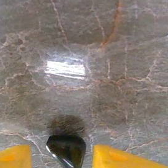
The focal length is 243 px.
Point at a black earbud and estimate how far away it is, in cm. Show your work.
Pixel: (68, 154)
Endpoints: (57, 161), (84, 140)
Size in pixels = √((84 - 57)² + (161 - 140)²) = 34 px
Physical size ≈ 1.4 cm
Depth = focal length × physical size / size in pixels = 243 × 1.4 / 34 = 10.0 cm
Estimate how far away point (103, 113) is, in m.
0.096
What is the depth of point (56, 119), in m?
0.098
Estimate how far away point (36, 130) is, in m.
0.102
